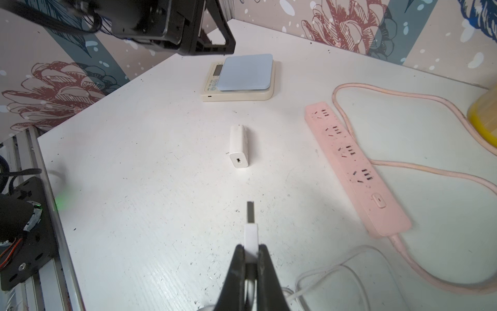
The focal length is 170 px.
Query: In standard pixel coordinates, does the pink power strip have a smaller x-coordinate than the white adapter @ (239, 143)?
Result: no
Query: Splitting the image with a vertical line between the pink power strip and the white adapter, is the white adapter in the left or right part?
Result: left
